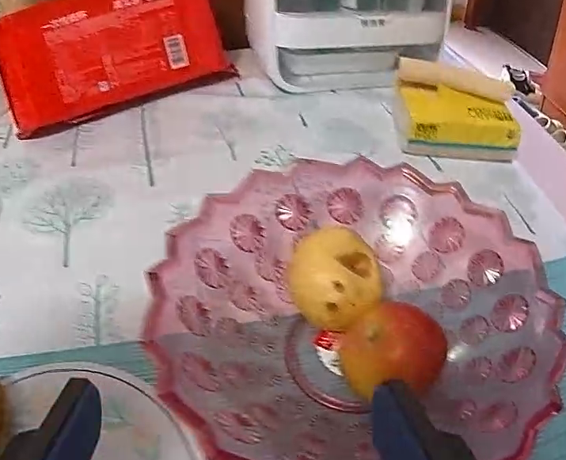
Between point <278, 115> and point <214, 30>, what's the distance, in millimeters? 152 mm
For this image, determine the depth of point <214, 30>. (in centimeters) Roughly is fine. 59 cm
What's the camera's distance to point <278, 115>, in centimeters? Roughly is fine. 57 cm
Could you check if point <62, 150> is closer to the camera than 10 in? no
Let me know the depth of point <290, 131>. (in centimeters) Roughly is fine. 54 cm
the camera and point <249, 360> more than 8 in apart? yes
